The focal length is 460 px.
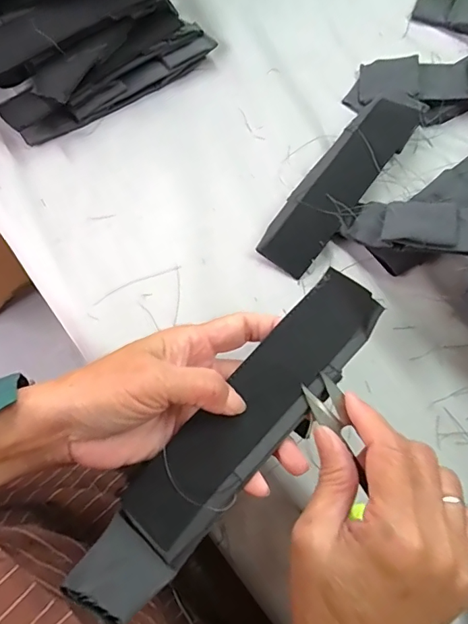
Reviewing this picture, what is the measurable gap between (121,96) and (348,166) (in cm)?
22.0

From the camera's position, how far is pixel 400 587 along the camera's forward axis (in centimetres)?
19.5

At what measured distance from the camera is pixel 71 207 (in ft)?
1.290

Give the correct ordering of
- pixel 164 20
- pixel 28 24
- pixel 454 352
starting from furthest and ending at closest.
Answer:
pixel 164 20 → pixel 28 24 → pixel 454 352

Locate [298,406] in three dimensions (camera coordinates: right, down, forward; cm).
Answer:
(3.6, 5.3, 26.1)

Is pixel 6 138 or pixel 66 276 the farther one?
pixel 6 138

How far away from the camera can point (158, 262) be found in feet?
1.233

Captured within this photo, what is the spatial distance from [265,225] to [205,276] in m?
0.064

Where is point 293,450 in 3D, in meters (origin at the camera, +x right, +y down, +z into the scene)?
(0.032, 0.075, 0.253)

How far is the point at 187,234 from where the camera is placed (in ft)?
1.261

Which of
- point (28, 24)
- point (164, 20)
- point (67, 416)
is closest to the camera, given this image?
point (67, 416)

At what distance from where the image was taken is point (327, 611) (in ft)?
0.663

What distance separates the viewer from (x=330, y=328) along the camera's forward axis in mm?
276

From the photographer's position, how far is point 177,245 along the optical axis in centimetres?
38.0

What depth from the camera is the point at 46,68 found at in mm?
405

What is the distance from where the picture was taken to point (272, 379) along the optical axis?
0.881 ft

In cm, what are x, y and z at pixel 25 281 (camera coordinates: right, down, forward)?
(-51.2, -7.5, 114.0)

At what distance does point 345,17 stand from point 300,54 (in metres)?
0.073

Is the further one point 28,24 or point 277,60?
point 277,60

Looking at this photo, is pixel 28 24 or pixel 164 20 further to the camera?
pixel 164 20

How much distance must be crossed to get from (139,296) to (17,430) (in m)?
0.148

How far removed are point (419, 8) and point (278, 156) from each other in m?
0.243

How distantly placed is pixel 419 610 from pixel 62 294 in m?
0.303
